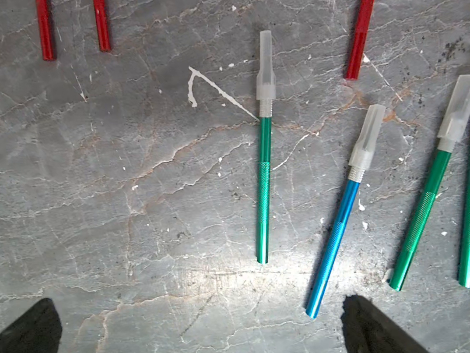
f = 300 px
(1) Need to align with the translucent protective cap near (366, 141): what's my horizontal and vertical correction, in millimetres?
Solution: 107mm right, then 8mm up.
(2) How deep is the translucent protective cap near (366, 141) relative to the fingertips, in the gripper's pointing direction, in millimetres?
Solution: About 111mm.
